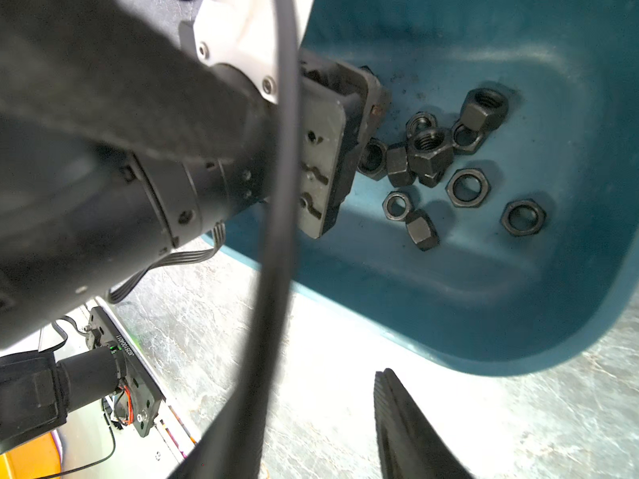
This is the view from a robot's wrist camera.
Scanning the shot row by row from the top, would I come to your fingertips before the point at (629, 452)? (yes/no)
Yes.
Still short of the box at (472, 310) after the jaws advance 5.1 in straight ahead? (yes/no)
No.
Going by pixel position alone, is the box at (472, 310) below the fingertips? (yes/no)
No.
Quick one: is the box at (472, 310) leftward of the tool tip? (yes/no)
No.
